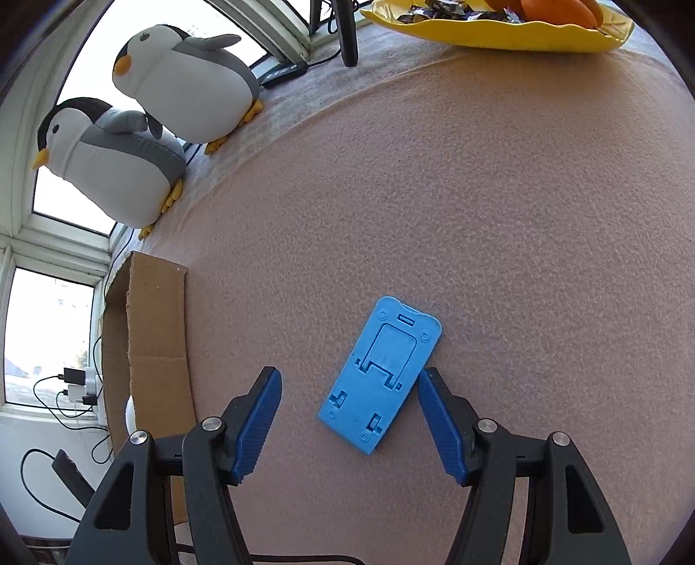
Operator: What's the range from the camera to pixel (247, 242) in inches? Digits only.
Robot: 7.9
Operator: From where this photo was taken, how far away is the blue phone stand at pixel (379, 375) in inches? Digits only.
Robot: 4.9
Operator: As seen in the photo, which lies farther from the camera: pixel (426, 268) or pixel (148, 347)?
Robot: pixel (148, 347)
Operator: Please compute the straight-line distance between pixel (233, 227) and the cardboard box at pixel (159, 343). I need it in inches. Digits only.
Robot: 4.9
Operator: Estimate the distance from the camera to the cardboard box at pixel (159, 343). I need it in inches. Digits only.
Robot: 7.5
